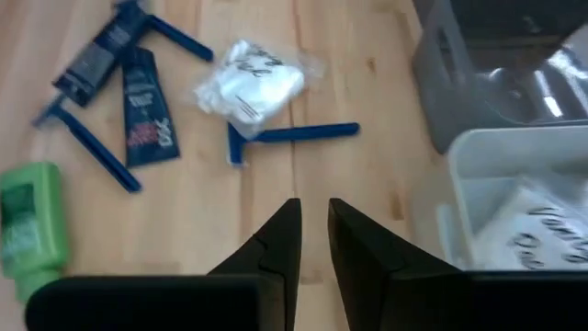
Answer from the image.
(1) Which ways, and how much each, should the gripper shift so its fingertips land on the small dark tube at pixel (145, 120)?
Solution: left by 13.6cm, up by 0.1cm, forward by 15.5cm
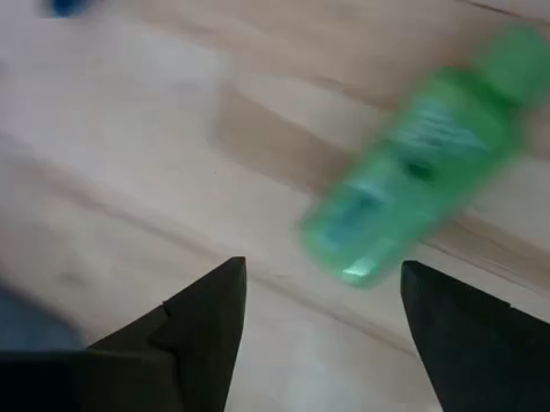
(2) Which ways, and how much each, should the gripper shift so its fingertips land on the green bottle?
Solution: right by 3.0cm, up by 3.4cm, forward by 1.3cm
